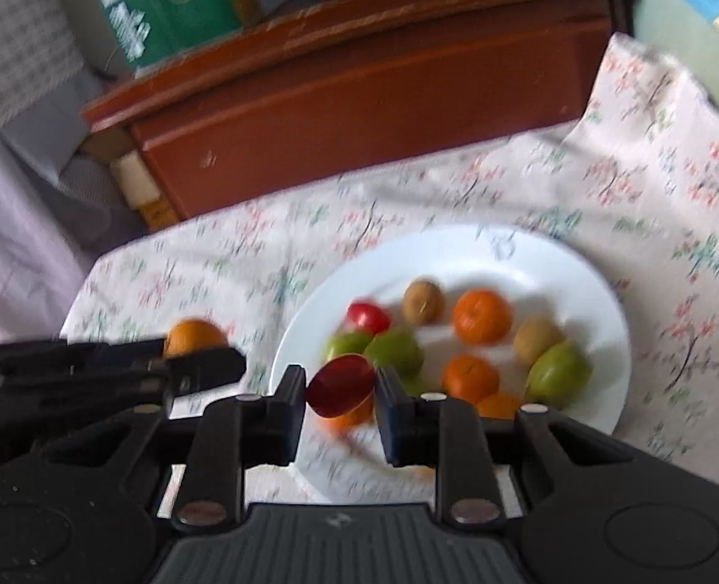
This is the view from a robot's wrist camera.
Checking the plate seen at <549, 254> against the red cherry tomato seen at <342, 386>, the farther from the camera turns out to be the plate.
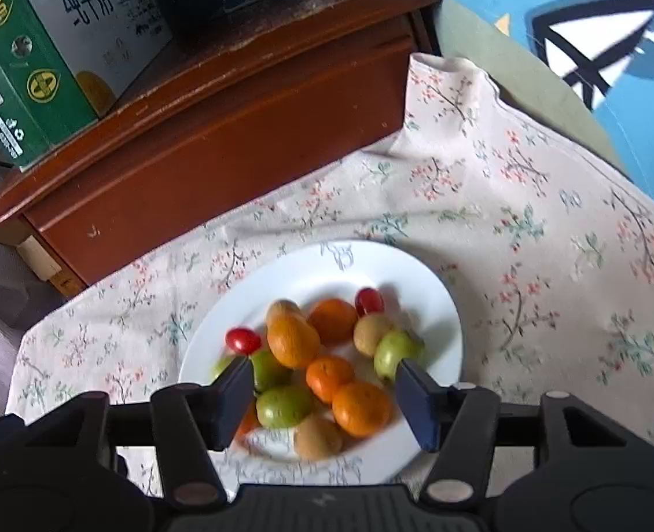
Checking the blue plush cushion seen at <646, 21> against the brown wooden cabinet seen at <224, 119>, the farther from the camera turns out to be the brown wooden cabinet.
